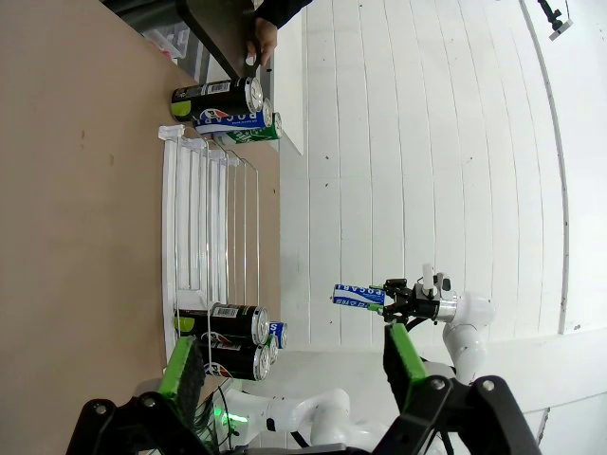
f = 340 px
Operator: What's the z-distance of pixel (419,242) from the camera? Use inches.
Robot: 81.3 in
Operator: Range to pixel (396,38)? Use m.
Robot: 2.077 m
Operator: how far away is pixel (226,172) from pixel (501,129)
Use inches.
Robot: 80.5 in
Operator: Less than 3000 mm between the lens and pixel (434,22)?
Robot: yes
